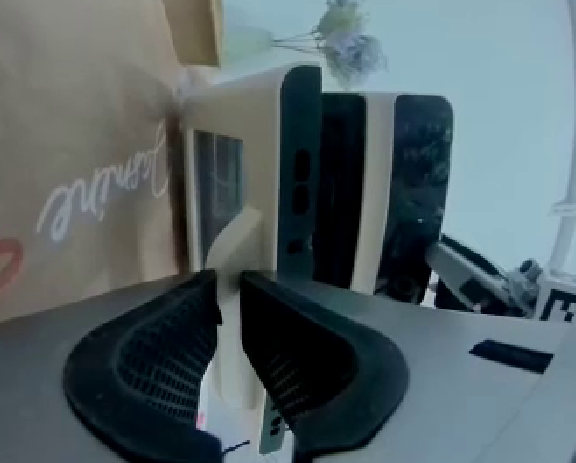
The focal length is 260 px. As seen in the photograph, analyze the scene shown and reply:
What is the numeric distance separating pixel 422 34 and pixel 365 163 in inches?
22.96

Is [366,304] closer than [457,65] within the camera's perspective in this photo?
Yes

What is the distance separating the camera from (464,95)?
0.634 m

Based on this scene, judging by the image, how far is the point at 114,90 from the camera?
0.336ft

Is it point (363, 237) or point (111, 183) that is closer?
point (111, 183)

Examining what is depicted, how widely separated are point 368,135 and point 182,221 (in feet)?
0.698

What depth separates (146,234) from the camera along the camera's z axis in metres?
0.174

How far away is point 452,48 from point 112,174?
2.741ft

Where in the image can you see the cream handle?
(233, 230)

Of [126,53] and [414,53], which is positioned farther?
[414,53]

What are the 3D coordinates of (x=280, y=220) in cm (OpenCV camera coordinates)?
(-0.3, -0.5, 11.6)

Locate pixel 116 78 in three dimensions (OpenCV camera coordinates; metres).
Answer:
(-0.088, -0.076, 0.101)

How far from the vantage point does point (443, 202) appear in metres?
0.277

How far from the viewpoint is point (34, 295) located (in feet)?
0.217

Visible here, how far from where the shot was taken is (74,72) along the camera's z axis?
67 millimetres

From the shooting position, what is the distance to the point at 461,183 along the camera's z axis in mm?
742

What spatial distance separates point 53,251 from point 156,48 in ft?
0.553

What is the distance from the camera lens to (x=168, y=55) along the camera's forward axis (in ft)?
0.598
